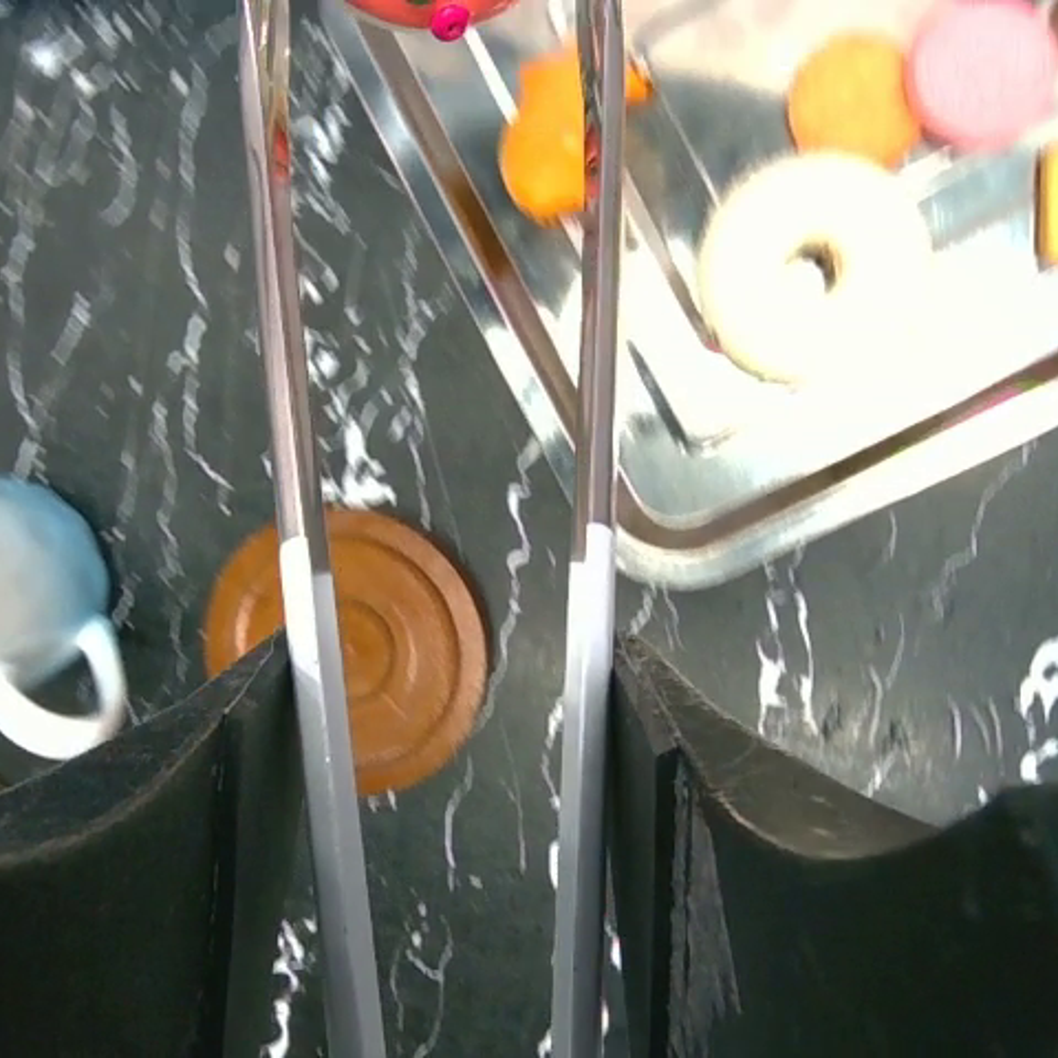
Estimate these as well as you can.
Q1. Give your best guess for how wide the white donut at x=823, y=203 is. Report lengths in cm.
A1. About 6.8 cm, judging by the image.

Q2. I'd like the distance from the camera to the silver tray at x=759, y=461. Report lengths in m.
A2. It's about 0.326 m away.

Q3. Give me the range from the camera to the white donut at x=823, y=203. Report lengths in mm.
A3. Approximately 283 mm.

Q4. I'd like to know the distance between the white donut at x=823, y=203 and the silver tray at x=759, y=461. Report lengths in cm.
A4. About 8.6 cm.

